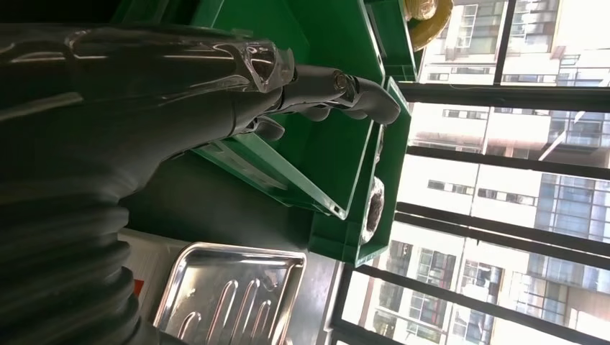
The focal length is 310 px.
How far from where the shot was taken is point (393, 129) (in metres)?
0.72
